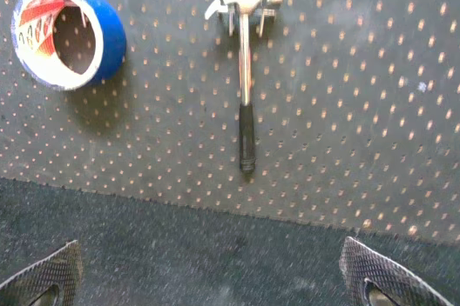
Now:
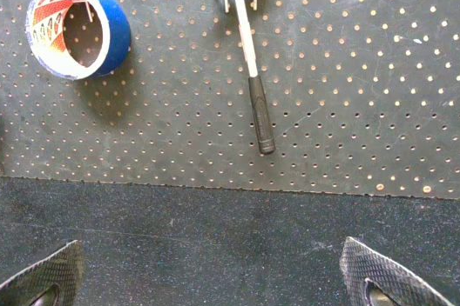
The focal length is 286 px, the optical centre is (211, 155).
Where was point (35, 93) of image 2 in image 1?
[18, 93]
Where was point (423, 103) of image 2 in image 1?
[420, 148]
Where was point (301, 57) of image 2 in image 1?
[303, 90]
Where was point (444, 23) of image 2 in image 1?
[450, 74]
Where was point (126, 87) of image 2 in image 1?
[117, 98]
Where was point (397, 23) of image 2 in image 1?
[404, 67]
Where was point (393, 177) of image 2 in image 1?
[380, 216]
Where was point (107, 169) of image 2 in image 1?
[90, 177]
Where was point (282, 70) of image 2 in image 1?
[282, 101]
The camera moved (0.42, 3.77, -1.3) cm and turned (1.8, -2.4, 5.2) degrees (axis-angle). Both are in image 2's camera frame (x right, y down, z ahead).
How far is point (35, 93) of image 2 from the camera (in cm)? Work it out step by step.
Match in image 1: (18, 93)
Lens distortion: small
Corrected for the turn = (18, 93) rotated by (-1.8, 2.4, -5.2) degrees = (32, 120)
Shift in y = 120 − 93 = 27 px
Pixels from centre = 120 − 155 = -35 px
Depth = (focal length × move down − pixels from centre × move ahead) / shift = (286 × 3.77 − (-35) × (-1.3)) / 27 = (1078.22 − 45.5) / 27 = 1032.72 / 27 = 38.2 cm
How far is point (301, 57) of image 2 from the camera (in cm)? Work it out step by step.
Match in image 1: (303, 90)
Lens distortion: small
Corrected for the turn = (303, 90) rotated by (-1.8, 2.4, -5.2) degrees = (310, 90)
Shift in y = 90 − 57 = 33 px
Pixels from centre = 90 − 155 = -65 px
Depth = (focal length × move down − pixels from centre × move ahead) / shift = (286 × 3.77 − (-65) × (-1.3)) / 33 = (1078.22 − 84.5) / 33 = 993.72 / 33 = 30.1 cm
